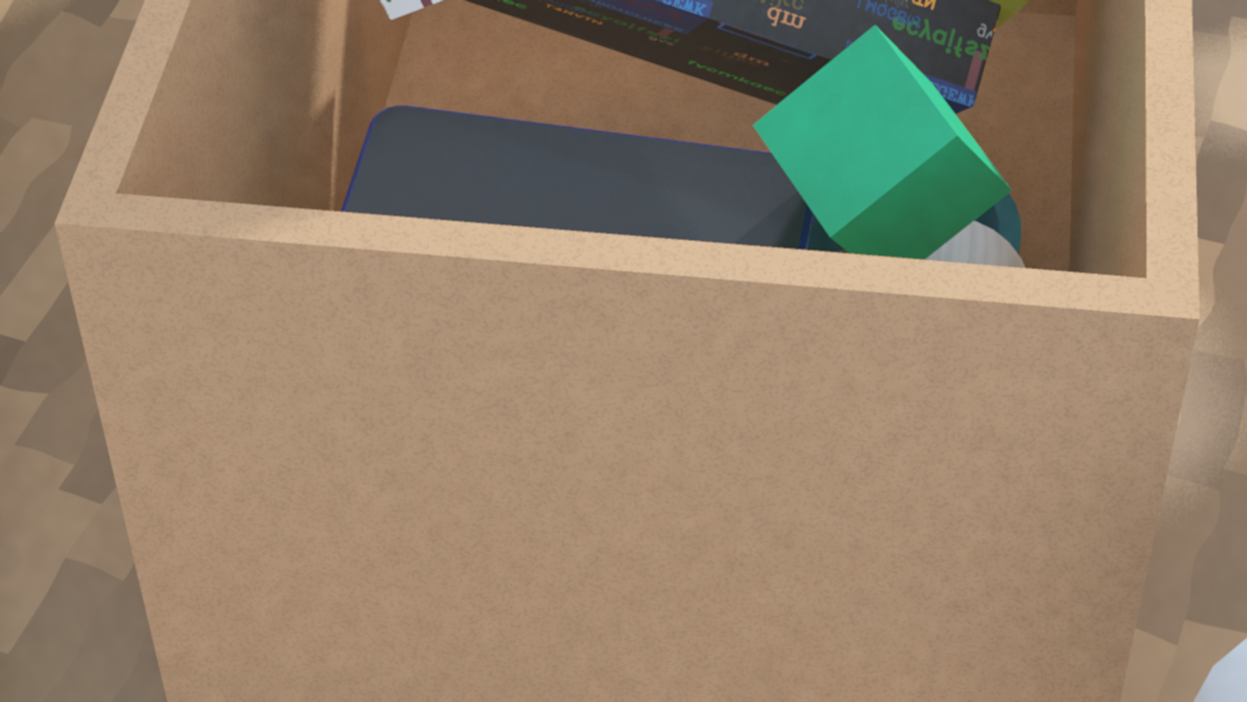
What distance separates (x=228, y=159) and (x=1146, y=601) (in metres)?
0.34

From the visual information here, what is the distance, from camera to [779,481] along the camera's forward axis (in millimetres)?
736

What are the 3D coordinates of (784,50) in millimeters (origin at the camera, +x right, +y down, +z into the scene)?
(54, -102, 890)

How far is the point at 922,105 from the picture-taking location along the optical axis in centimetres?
75.3

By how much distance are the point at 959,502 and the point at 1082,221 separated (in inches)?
9.22

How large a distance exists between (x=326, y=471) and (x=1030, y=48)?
43.6 centimetres

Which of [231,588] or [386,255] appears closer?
[386,255]

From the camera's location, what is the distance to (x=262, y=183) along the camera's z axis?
0.87m

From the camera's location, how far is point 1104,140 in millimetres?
869

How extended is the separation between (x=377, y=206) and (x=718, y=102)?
27.4cm

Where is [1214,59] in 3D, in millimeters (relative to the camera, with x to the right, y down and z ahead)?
(241, -119, 1076)

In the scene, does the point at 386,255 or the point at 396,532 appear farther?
the point at 396,532

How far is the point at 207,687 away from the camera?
846mm

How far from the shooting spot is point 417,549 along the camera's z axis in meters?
0.78

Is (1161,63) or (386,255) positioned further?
(1161,63)

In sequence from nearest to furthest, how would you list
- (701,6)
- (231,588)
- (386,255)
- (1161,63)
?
(386,255) < (1161,63) < (231,588) < (701,6)

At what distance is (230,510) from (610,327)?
147 mm

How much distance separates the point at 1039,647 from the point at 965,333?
0.437ft

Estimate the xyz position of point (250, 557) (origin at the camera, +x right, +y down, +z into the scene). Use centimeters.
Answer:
(-11.2, 6.2, 79.4)

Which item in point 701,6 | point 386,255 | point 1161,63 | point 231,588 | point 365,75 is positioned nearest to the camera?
point 386,255

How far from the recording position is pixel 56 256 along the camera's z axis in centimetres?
100.6

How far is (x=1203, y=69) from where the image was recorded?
42.19 inches

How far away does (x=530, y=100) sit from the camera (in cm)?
106.0
